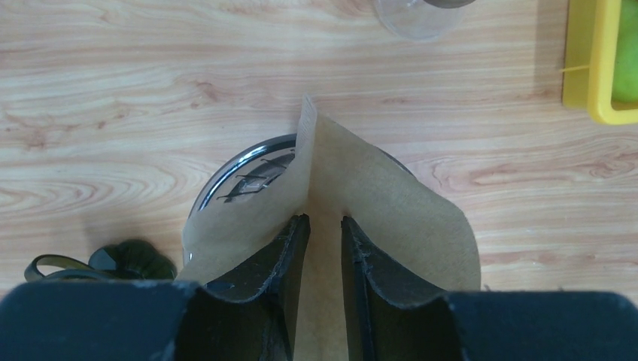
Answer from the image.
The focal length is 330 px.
[request] Camera-to-point at (552, 192) range?
[reply] Somewhere near 13.5 in.
[request] How much distance separates the camera from the point at (181, 66)?
[reply] Depth: 12.2 in.
[request] Check whether the distance from the camera to the point at (517, 106) exceeds 6.4 in.
[reply] yes
[request] If I'm looking through this camera, how far away is the point at (363, 347)?
[reply] It's roughly 2.8 in from the lens.
[request] How far is it from the point at (517, 106) over to the point at (552, 192)?
[reply] Estimated: 4.0 in.
[request] What's the camera depth reading for the point at (329, 21)?
[reply] Its depth is about 12.0 in.
[request] Work out how far the point at (414, 161) is from the camera's viewpoint.
[reply] It's 13.2 in away.
